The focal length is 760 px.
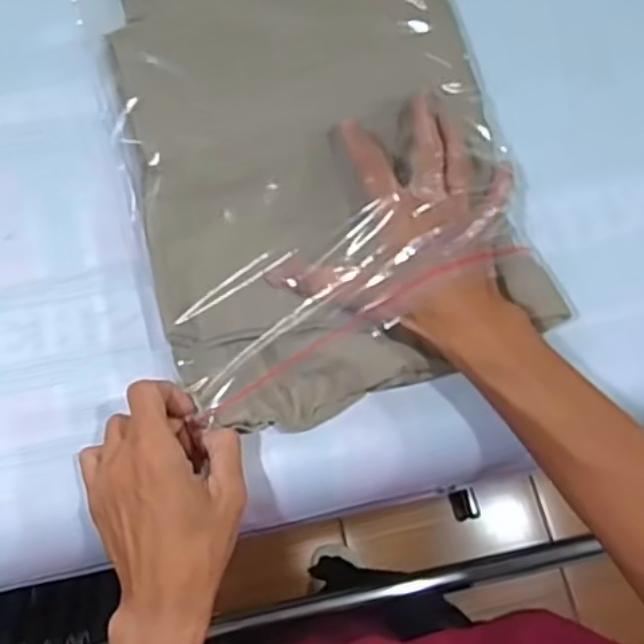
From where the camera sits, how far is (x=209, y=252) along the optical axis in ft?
1.773

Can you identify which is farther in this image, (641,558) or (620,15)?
(620,15)

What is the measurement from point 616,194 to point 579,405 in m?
0.204

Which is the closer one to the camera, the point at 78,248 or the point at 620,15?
the point at 78,248

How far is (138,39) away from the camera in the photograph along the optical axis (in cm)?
57.8

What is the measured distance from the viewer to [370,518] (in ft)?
4.781

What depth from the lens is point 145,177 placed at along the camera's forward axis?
0.545m

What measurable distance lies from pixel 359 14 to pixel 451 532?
1.096 meters

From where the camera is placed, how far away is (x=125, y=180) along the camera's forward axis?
55.1 centimetres

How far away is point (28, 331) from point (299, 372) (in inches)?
7.57

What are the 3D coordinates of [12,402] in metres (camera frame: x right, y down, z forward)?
(-0.210, 0.054, 0.493)

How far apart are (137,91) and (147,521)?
32.5 centimetres

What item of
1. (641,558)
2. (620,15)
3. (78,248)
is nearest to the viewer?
(641,558)

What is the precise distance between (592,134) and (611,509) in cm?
29.5

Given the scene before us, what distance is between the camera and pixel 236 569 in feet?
4.544

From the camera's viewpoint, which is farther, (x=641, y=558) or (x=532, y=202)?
(x=532, y=202)

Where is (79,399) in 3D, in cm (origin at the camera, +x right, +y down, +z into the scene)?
(-16.5, 5.3, 49.9)

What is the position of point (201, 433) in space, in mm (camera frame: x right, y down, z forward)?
(-77, 70, 472)

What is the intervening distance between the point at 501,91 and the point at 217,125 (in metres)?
0.221

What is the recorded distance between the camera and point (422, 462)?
53.2cm

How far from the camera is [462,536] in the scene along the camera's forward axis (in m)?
1.466

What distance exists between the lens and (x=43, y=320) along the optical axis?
52.0 cm

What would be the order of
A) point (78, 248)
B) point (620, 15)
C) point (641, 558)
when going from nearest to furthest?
point (641, 558), point (78, 248), point (620, 15)
